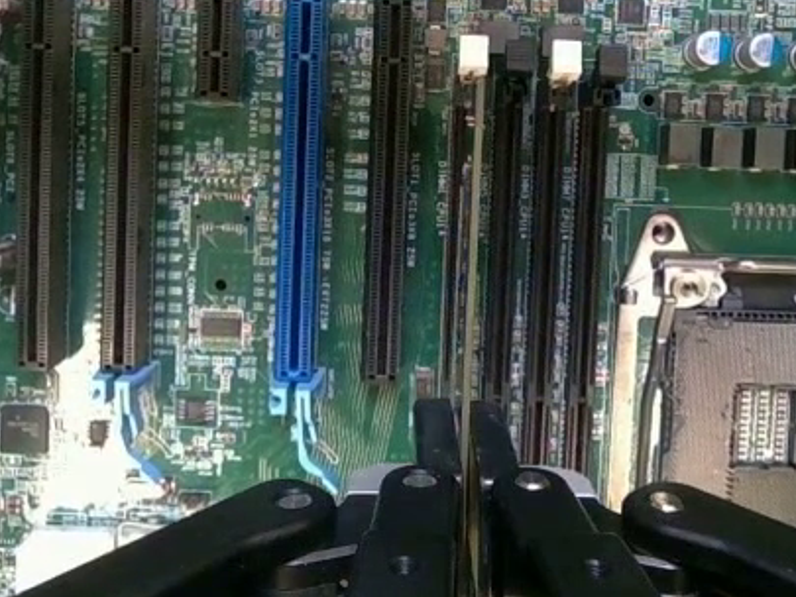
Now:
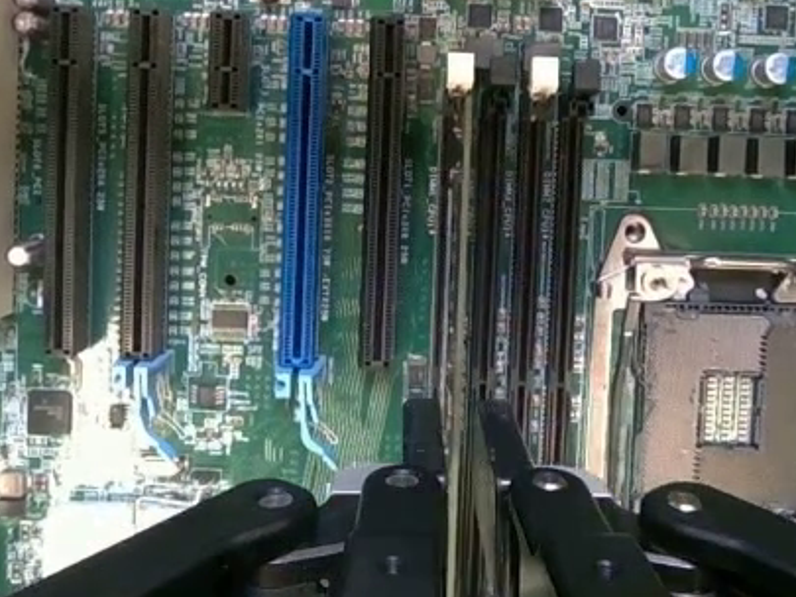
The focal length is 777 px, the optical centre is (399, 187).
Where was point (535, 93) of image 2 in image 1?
[555, 80]
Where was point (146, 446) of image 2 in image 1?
[129, 467]
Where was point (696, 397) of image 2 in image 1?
[729, 413]
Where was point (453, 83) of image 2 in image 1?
[465, 69]
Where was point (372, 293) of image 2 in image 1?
[376, 299]
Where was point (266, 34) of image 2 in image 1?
[260, 16]
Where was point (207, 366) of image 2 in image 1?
[196, 378]
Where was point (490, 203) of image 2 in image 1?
[505, 201]
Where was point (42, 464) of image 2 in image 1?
[16, 485]
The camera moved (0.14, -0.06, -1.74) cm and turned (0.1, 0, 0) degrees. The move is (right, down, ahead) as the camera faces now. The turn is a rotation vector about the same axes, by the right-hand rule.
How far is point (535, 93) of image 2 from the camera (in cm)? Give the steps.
In image 1: (555, 80)
Lens distortion: small
Without the rotation = (555, 80) rotated by (-0.1, 0, 0) degrees = (555, 81)
Parallax in x = 555 - 535 = 20 px
Pixels from centre = 555 - 399 = 156 px
Depth = (focal length × move right - pixels from centre × move ahead) / parallax = (777 × 0.14 - 156 × (-1.74)) / 20 = (108.78 - (-271.44)) / 20 = 380.22 / 20 = 19.0 cm
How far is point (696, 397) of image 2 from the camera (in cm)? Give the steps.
In image 1: (729, 413)
Lens distortion: small
Without the rotation = (729, 413) rotated by (-0.1, 0, 0) degrees = (729, 414)
Parallax in x = 729 - 696 = 33 px
Pixels from centre = 729 - 399 = 330 px
Depth = (focal length × move right - pixels from centre × move ahead) / parallax = (777 × 0.14 - 330 × (-1.74)) / 33 = (108.78 - (-574.2)) / 33 = 682.98 / 33 = 20.7 cm
